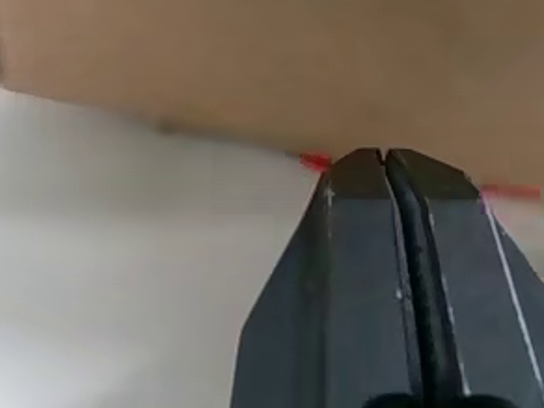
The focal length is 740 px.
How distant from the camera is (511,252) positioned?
0.225 ft

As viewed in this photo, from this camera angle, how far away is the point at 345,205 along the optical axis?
0.241 ft

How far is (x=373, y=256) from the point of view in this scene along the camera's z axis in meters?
0.07

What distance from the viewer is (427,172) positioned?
0.08 m

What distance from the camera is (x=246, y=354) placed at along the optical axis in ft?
0.21

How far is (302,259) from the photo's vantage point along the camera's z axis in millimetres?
71

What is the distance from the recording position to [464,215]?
71 mm

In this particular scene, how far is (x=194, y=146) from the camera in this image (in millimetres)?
130
